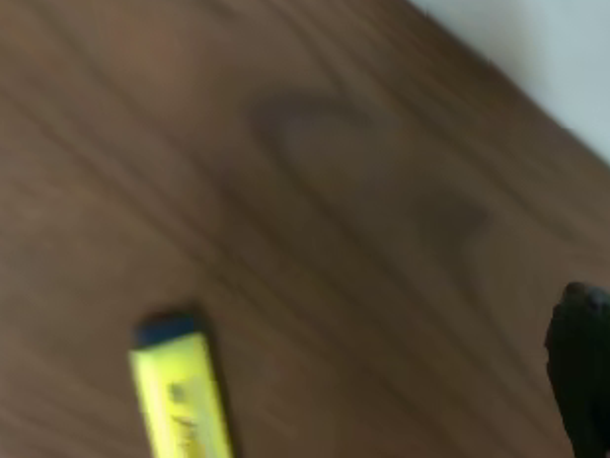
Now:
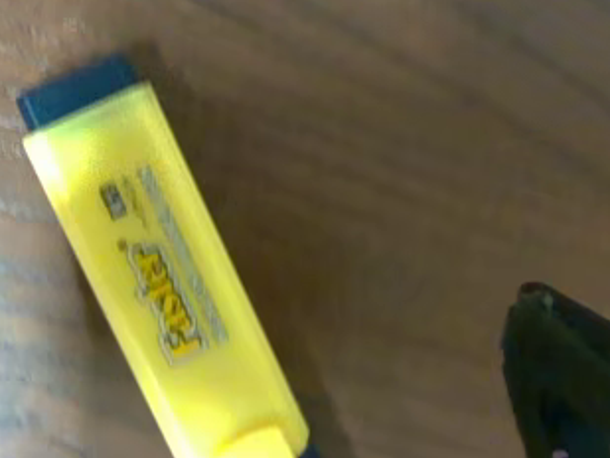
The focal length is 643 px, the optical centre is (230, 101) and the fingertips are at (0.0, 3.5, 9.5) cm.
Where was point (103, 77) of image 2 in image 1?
[178, 325]
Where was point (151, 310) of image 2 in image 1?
[182, 454]
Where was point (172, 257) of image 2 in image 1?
[199, 429]
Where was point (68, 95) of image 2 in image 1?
[160, 332]
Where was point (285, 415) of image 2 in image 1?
out of view
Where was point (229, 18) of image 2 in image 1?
[243, 297]
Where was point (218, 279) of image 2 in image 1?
[219, 446]
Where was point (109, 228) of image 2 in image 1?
[170, 409]
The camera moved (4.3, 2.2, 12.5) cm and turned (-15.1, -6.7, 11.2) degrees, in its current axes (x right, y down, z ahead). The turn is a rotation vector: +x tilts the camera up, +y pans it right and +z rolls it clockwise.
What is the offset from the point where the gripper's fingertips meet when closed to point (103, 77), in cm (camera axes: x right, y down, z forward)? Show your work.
Same point in image 1: (178, 325)
Lens distortion: small
Corrected for the turn = (178, 325) rotated by (15.1, 6.7, -11.2) degrees = (280, 146)
Disparity in x = 280 − 103 = 177 px
Pixels from centre = 280 − 230 = 50 px
Depth = (focal length × move right − pixels from centre × move ahead) ÷ disparity = (643 × 4.3 − 50 × 12.5) ÷ 177 = (2764.9 − 625) ÷ 177 = 2139.9 ÷ 177 = 12.1 cm
Right of the camera = (x − centre x) × depth ÷ focal length = (103 − 230) × 12.1 ÷ 643 = -2.4 cm
Down from the camera = (y − centre y) × depth ÷ focal length = (77 − 101) × 12.1 ÷ 643 = -0.5 cm
Offset = (right, down, depth) − fingertips = (-2.4, -0.5, 12.1) − (0.0, 3.5, 9.5) = (-2.4, -4.0, 2.6) cm
Between the fingers? no
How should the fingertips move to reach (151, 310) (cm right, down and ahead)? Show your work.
Same point in image 1: (182, 454)
Lens distortion: small
Corrected for the turn = (182, 454) rotated by (15.1, 6.7, -11.2) degrees = (306, 254)
Disparity in x = 306 − 151 = 155 px
Pixels from centre = 306 − 230 = 76 px
Depth = (focal length × move right − pixels from centre × move ahead) ÷ disparity = (643 × 4.3 − 76 × 12.5) ÷ 155 = (2764.9 − 950) ÷ 155 = 1814.9 ÷ 155 = 11.7 cm
Right of the camera = (x − centre x) × depth ÷ focal length = (151 − 230) × 11.7 ÷ 643 = -1.4 cm
Down from the camera = (y − centre y) × depth ÷ focal length = (310 − 101) × 11.7 ÷ 643 = 3.8 cm
Offset = (right, down, depth) − fingertips = (-1.4, 3.8, 11.7) − (0.0, 3.5, 9.5) = (-1.4, 0.3, 2.2) cm
Between the fingers? no
